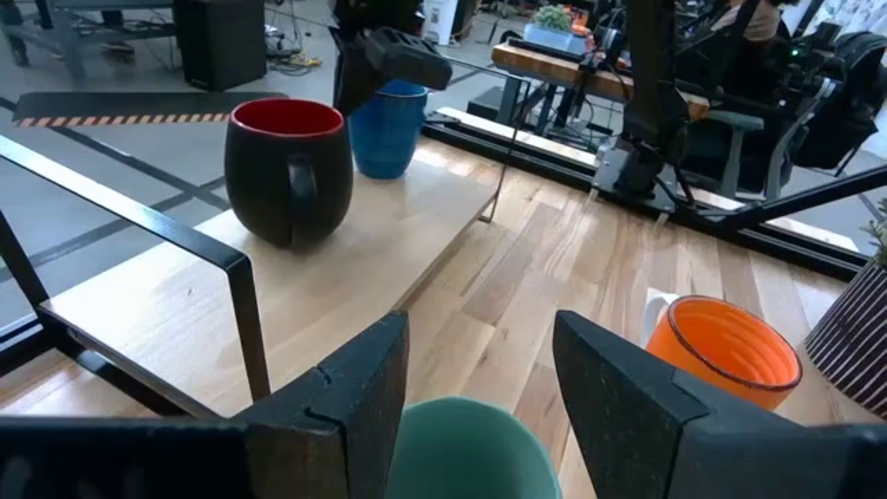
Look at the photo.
> If the camera image were accidentally flipped horizontally twice, which side of the gripper would the orange mug seen at [710, 338] be on, left or right?
Right
> If the dark mug seen at [287, 147] were exchanged with the teal green ceramic mug seen at [469, 455], would the dark mug seen at [287, 147] have to travel rightward in the camera's view?
Yes
> If a vertical crop line were drawn between the dark mug seen at [287, 147] and the teal green ceramic mug seen at [469, 455], which side, right or left, should you keep to retain the teal green ceramic mug seen at [469, 455]?
Right
> If the items were listed from top to bottom as they appear in the image, would the dark mug seen at [287, 147] come before the teal green ceramic mug seen at [469, 455]?
Yes
